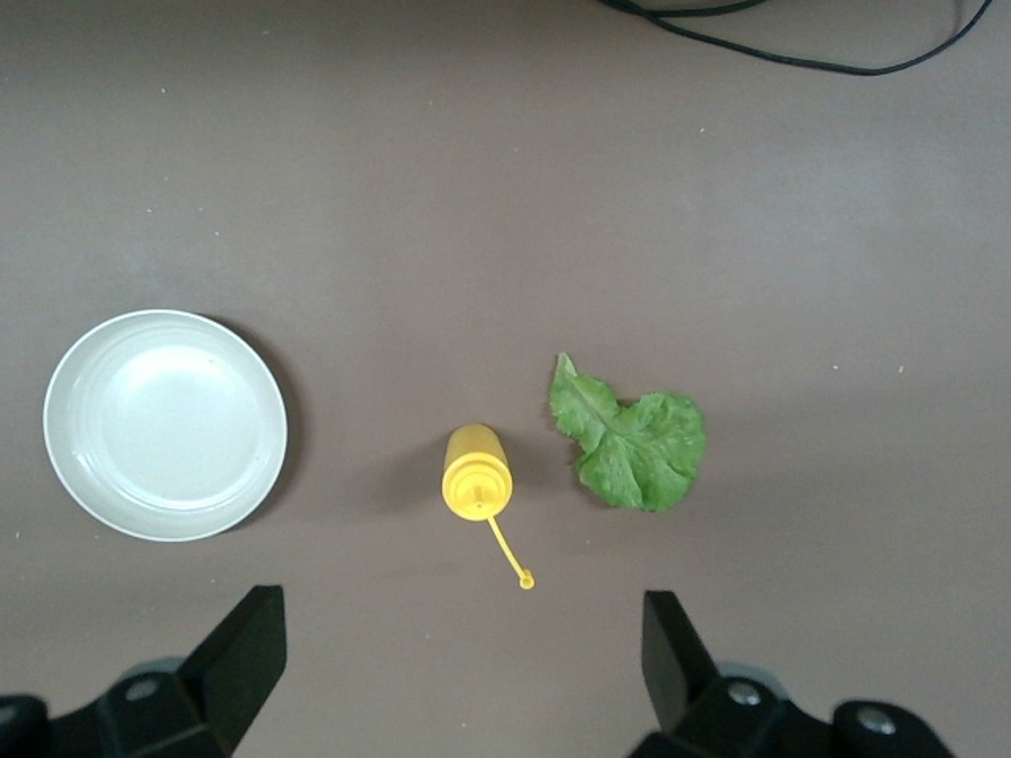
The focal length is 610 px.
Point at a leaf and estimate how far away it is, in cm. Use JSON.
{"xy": [643, 446], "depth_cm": 55.2}
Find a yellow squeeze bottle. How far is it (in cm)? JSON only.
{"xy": [476, 474], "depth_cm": 40.5}
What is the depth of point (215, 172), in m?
0.517
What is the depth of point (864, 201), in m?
0.556
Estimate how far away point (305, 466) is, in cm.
54.7
